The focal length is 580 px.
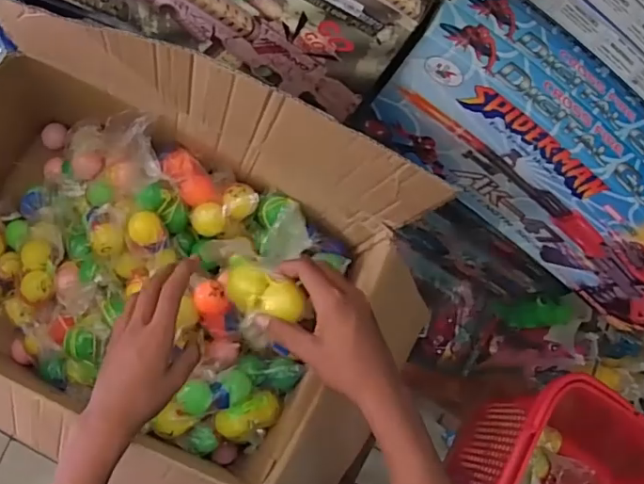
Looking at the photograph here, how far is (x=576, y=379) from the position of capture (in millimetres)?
620

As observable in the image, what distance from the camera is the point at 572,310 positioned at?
0.89 meters

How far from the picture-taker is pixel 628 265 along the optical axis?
54.1 centimetres

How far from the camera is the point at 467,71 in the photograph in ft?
1.47

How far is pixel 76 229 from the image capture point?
0.65m

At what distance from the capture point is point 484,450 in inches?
29.22

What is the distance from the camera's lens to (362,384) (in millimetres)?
445

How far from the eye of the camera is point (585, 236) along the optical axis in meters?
0.55
